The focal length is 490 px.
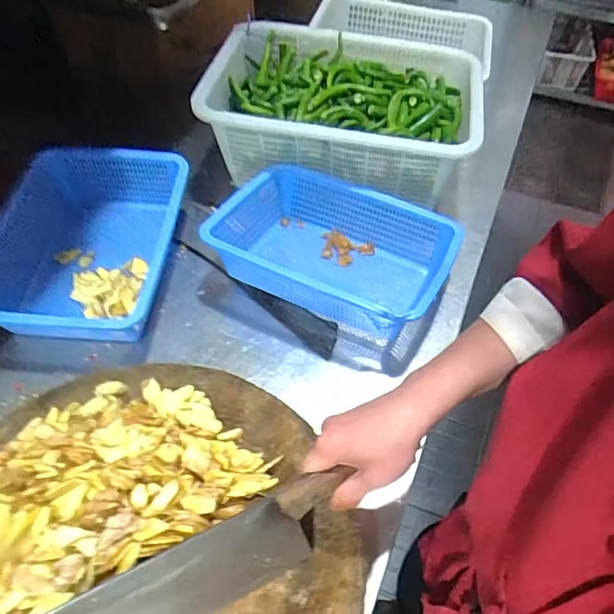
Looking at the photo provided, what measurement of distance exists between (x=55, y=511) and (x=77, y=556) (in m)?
0.05

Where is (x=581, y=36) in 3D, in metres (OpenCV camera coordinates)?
(1.245, -1.199, 2.255)

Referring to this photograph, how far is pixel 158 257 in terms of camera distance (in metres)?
0.73

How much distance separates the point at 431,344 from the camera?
0.65m

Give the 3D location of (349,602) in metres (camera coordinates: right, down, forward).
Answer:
(0.038, 0.258, 0.398)

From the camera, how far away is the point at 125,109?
3.792ft

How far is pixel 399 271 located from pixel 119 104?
0.78 m

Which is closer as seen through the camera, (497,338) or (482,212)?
(497,338)

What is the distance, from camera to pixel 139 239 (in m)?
0.78

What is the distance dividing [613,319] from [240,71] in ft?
2.65

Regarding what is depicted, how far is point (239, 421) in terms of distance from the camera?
0.52m

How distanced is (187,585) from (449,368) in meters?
0.28

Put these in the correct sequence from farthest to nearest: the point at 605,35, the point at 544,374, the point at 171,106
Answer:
the point at 605,35, the point at 171,106, the point at 544,374

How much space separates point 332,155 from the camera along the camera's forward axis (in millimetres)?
747

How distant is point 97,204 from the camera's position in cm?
78.8

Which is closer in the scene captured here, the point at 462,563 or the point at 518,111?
the point at 462,563

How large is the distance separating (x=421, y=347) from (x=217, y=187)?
1.539 ft

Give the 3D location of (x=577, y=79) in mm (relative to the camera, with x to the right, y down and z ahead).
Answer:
(1295, -1063, 2364)

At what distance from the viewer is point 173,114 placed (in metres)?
1.19

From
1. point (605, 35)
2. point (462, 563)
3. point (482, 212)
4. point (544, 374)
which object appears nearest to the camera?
point (544, 374)

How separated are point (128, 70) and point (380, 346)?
0.81 metres

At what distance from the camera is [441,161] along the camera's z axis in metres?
0.70

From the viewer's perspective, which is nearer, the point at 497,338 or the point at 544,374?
the point at 544,374
